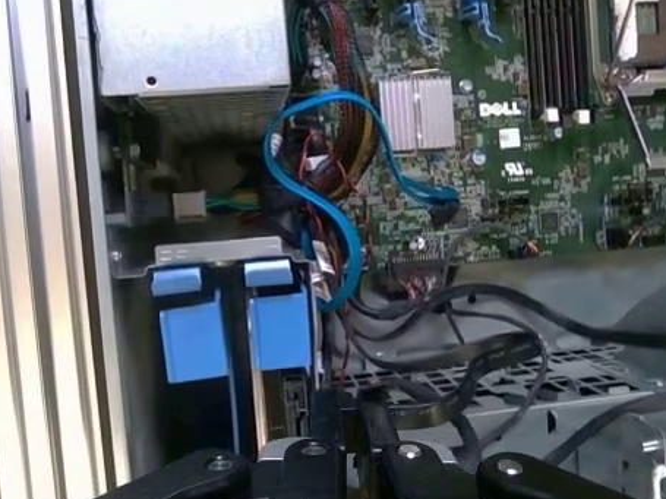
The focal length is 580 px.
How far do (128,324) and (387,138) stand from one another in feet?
0.625

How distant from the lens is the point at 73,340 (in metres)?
0.335

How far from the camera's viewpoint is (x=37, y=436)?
0.334 m

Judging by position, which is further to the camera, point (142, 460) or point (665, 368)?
point (665, 368)

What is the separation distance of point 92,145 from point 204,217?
0.082 metres

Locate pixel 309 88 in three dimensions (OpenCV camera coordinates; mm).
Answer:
(-13, -87, 311)

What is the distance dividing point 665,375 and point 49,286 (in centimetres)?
34.2

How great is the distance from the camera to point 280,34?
190mm

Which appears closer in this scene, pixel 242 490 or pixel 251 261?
pixel 242 490

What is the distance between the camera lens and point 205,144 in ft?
1.007

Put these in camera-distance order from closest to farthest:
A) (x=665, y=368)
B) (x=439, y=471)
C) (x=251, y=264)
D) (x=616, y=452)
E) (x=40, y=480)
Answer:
(x=439, y=471) < (x=251, y=264) < (x=616, y=452) < (x=665, y=368) < (x=40, y=480)

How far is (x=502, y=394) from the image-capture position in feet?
1.000

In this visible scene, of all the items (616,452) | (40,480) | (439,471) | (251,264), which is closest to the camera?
(439,471)

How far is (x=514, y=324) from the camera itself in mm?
377

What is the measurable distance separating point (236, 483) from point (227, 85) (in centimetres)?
13.0

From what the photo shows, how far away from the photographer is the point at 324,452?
0.358 feet

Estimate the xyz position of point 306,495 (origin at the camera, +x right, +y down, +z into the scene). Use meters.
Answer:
(-0.004, 0.039, 0.093)

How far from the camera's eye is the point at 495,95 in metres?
0.355

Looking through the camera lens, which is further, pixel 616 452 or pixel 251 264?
pixel 616 452

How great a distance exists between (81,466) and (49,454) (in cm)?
2.0

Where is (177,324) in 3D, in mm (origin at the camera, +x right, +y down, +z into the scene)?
(-54, 26, 198)

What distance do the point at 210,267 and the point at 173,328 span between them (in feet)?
0.082

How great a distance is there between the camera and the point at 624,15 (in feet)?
1.192
